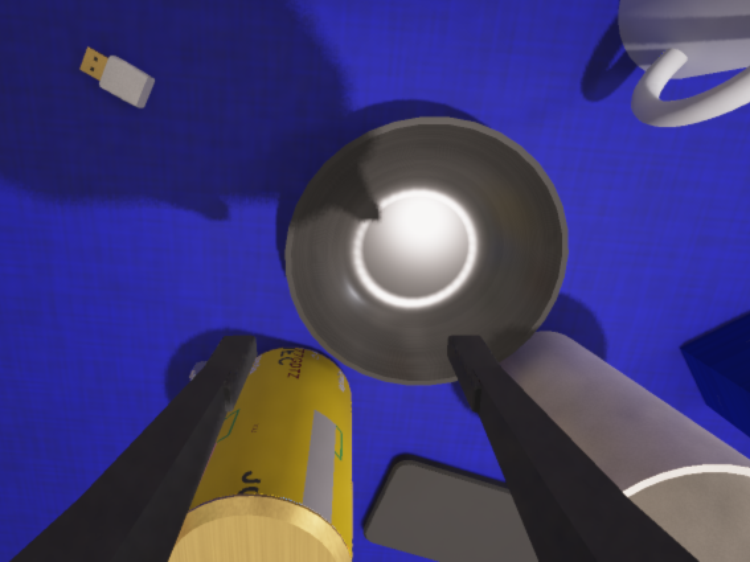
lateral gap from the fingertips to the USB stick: left 11.6 cm
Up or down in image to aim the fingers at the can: down
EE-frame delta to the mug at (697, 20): right 13.6 cm, up 10.8 cm, forward 6.2 cm
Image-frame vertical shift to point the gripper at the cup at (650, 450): down
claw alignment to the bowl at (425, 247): right 4.2 cm, up 0.4 cm
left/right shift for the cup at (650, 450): right 10.5 cm
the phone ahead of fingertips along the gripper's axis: 10.0 cm
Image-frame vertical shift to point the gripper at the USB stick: up
